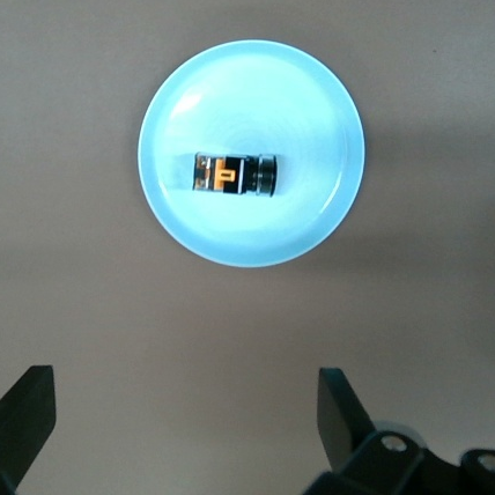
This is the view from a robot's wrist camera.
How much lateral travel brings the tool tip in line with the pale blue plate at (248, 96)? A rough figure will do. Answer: 0.04 metres right
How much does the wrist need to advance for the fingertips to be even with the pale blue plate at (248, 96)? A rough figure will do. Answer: approx. 0.22 metres
